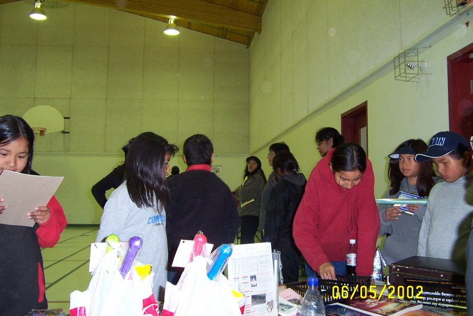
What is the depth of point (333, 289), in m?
1.32
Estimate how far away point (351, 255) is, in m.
1.54
